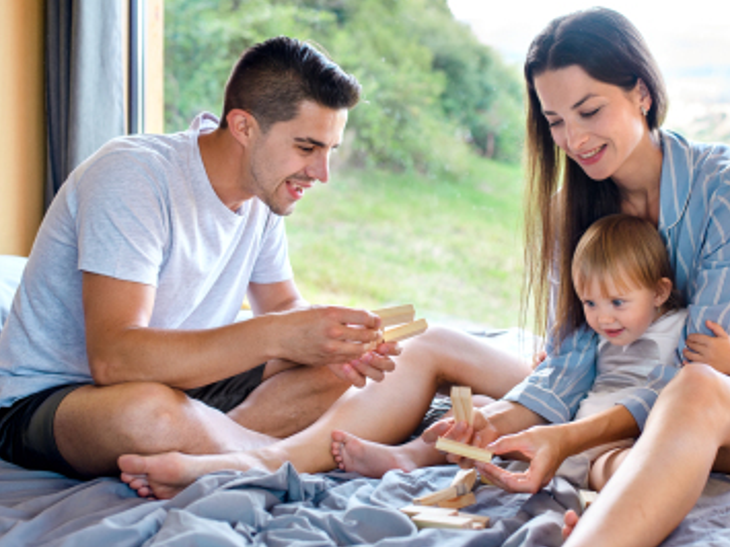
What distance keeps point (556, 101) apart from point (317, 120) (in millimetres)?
510

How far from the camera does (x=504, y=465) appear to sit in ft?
5.71

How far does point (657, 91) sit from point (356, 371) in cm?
85

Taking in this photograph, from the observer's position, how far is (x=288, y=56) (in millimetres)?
1907

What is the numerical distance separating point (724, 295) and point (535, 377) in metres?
0.45

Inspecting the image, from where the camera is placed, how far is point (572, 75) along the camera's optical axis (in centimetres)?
173

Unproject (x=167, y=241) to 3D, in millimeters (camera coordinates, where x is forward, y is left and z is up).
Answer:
(1861, 399, 66)

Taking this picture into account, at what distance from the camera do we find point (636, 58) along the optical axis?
1.74 meters

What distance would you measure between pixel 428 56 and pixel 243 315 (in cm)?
300

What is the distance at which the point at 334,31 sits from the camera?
527cm

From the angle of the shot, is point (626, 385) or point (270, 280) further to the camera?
point (270, 280)

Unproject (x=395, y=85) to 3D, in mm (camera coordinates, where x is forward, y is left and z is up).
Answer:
(5346, -188, 1138)

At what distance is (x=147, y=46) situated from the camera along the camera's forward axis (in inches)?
150

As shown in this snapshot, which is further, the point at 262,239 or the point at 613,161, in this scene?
the point at 262,239

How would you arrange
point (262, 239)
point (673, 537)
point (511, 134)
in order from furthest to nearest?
point (511, 134) → point (262, 239) → point (673, 537)

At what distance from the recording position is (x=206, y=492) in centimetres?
146

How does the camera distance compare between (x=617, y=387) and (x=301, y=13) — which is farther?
(x=301, y=13)

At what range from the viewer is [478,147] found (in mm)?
5208

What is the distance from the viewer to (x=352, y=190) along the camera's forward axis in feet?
18.3

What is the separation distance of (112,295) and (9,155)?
6.33 feet

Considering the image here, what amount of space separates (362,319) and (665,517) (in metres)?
0.65

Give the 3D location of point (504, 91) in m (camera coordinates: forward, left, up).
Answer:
(5.12, -0.82, 1.07)

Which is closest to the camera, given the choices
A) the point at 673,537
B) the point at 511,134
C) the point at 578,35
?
the point at 673,537
